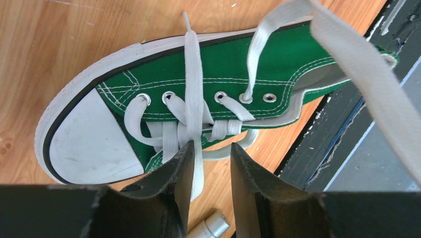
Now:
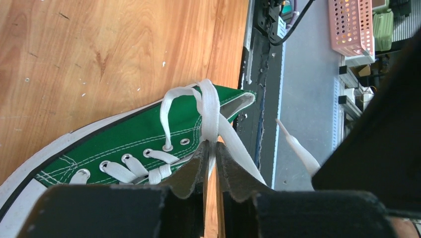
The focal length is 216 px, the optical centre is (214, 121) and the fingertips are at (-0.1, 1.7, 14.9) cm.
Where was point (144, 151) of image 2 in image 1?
[216, 94]
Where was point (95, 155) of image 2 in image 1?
[161, 81]
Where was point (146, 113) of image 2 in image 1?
[234, 43]
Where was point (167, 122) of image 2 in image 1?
[255, 63]
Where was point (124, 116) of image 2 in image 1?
[209, 39]
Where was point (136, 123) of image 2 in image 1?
[217, 54]
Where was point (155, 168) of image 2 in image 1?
[223, 120]
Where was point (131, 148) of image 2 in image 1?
[203, 85]
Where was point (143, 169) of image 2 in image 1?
[209, 117]
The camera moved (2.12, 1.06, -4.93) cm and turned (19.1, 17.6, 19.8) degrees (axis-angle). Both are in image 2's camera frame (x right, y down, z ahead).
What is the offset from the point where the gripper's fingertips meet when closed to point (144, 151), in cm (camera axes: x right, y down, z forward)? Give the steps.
Match in image 1: (216, 94)
Lens distortion: small
Corrected for the turn = (216, 94) rotated by (-19.1, -17.6, -19.8) degrees = (151, 180)
Shift in y = 180 − 151 = 29 px
Pixels from centre = 180 − 121 = 59 px
Depth = (focal length × move down − pixels from centre × move ahead) ÷ shift = (216 × 1.06 − 59 × (-4.93)) ÷ 29 = (228.96 − (-290.87)) ÷ 29 = 519.83 ÷ 29 = 17.9 cm
Right of the camera = (x − centre x) × depth ÷ focal length = (144 − 214) × 17.9 ÷ 216 = -5.8 cm
Down from the camera = (y − centre y) × depth ÷ focal length = (151 − 121) × 17.9 ÷ 216 = 2.5 cm
Offset = (right, down, depth) − fingertips = (-5.8, 2.5, 17.9) − (-0.1, 1.7, 14.9) = (-5.7, 0.8, 3.0) cm
Would the fingertips close on that exact spot? no
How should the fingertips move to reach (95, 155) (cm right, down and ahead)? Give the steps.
Match in image 1: (161, 81)
Lens distortion: small
Corrected for the turn = (161, 81) rotated by (-19.1, -17.6, -19.8) degrees = (83, 189)
Shift in y = 189 − 155 = 34 px
Pixels from centre = 189 − 121 = 68 px
Depth = (focal length × move down − pixels from centre × move ahead) ÷ shift = (216 × 1.06 − 68 × (-4.93)) ÷ 34 = (228.96 − (-335.24)) ÷ 34 = 564.2 ÷ 34 = 16.6 cm
Right of the camera = (x − centre x) × depth ÷ focal length = (95 − 214) × 16.6 ÷ 216 = -9.1 cm
Down from the camera = (y − centre y) × depth ÷ focal length = (155 − 121) × 16.6 ÷ 216 = 2.6 cm
Offset = (right, down, depth) − fingertips = (-9.1, 2.6, 16.6) − (-0.1, 1.7, 14.9) = (-9.0, 0.9, 1.7) cm
Would the fingertips close on that exact spot? no
